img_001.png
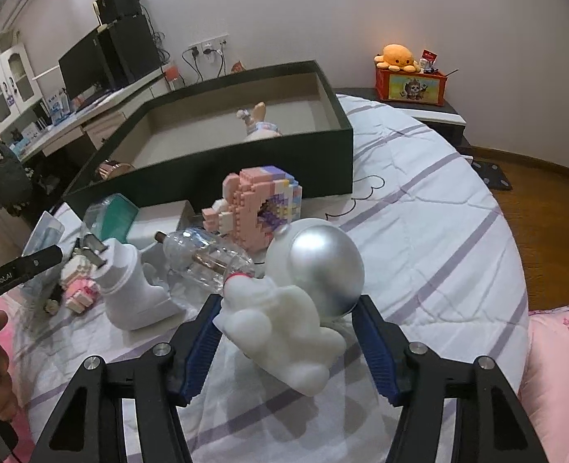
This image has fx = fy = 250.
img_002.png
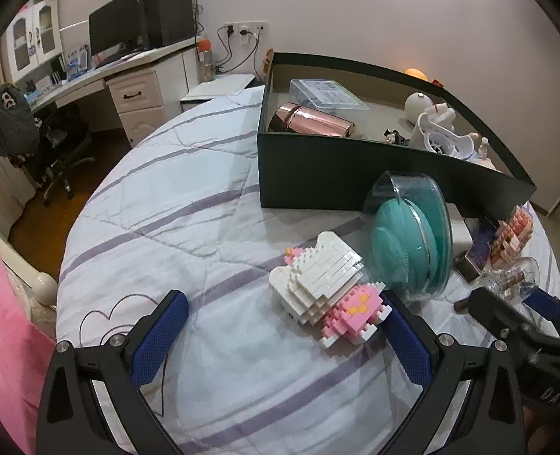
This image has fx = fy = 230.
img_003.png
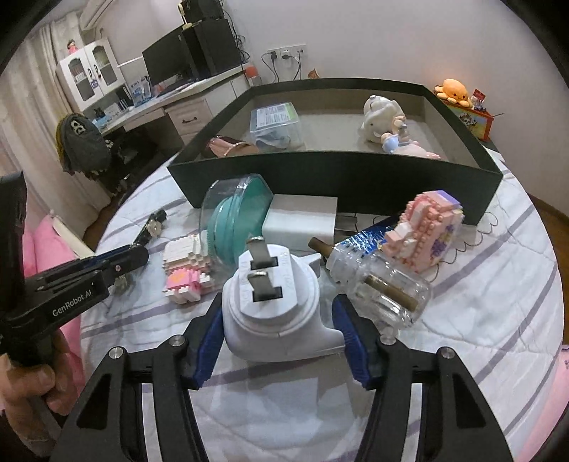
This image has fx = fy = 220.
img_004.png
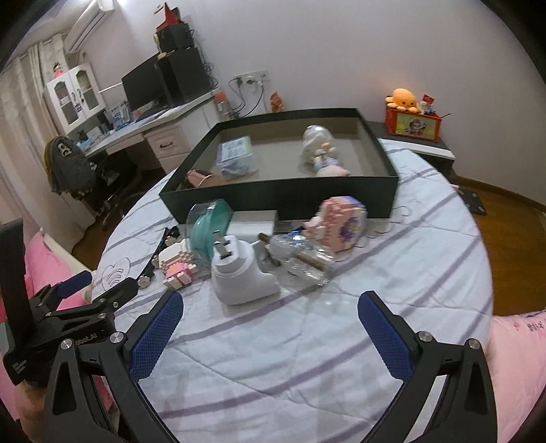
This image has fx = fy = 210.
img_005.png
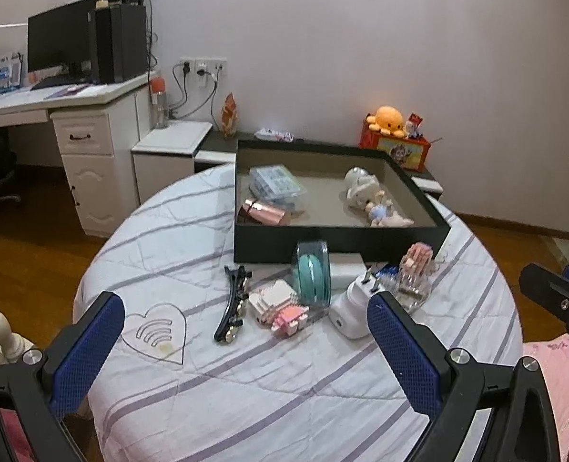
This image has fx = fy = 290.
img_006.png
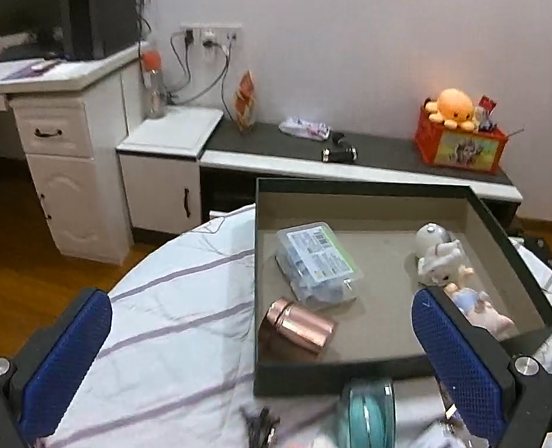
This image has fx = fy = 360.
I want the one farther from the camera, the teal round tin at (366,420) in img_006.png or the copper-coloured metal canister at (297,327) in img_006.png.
the copper-coloured metal canister

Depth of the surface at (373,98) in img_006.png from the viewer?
134.9 centimetres

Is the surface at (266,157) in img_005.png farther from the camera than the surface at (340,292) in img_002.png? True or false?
true

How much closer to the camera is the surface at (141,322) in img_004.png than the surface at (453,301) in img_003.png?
3.2 centimetres

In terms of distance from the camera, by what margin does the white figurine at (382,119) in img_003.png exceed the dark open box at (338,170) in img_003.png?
4.9 centimetres

